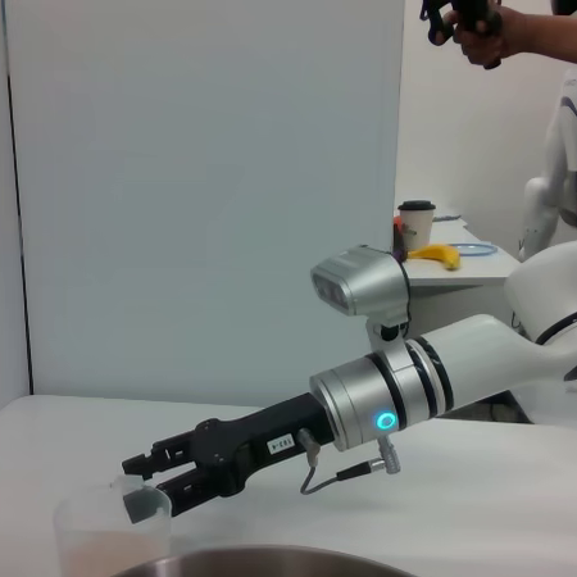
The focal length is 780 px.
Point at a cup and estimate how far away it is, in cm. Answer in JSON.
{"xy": [99, 544], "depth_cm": 45.3}
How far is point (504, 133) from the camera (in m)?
2.58
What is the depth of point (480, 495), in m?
0.64
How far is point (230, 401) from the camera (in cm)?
87.6
